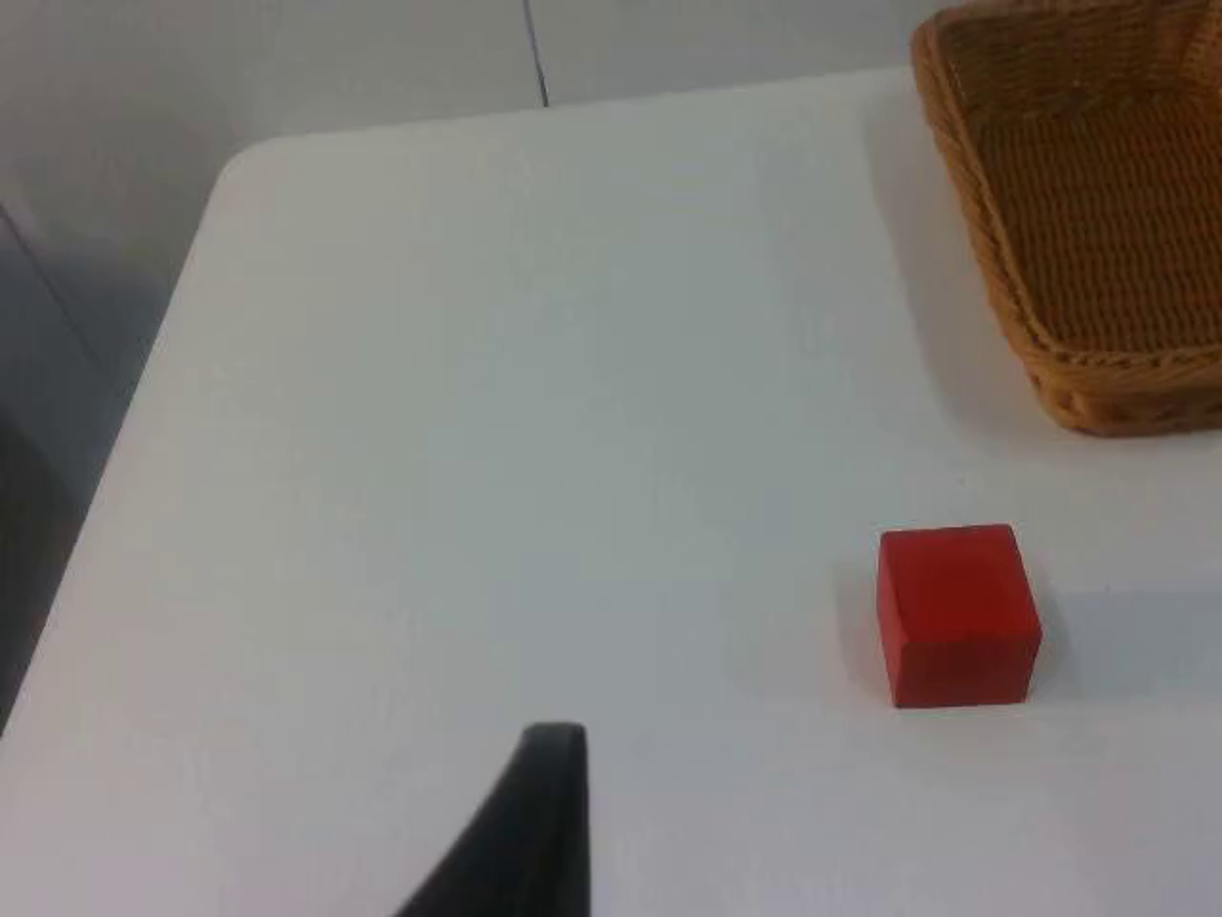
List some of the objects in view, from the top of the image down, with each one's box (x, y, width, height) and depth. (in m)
brown wicker basket: [913, 0, 309, 436]; 0.649 m
red cube: [876, 525, 167, 182]; 0.414 m

